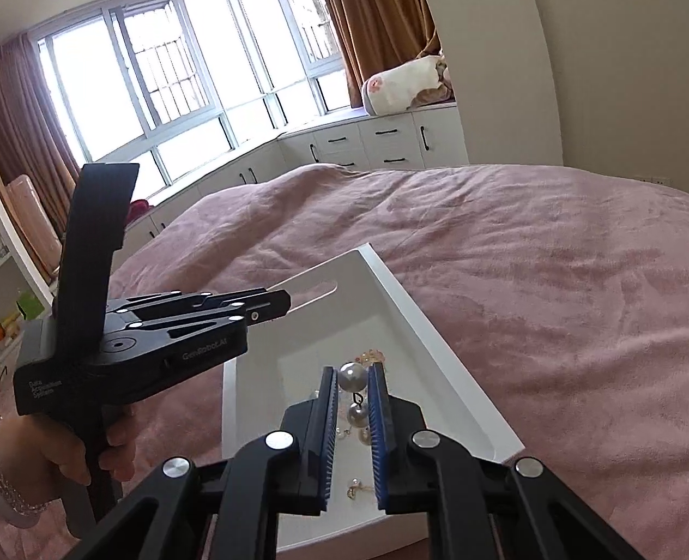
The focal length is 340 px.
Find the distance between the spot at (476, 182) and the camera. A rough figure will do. The camera is 63 cm from the spot at (476, 182).
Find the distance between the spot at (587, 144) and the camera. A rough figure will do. The camera is 87 cm from the spot at (587, 144).
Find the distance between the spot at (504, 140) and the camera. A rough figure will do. The camera is 105 cm from the spot at (504, 140).
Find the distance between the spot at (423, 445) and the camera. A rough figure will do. The camera is 8 cm from the spot at (423, 445).
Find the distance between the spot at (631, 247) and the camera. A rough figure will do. The camera is 33 cm from the spot at (631, 247).
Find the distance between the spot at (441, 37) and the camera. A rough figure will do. The camera is 92 cm from the spot at (441, 37).
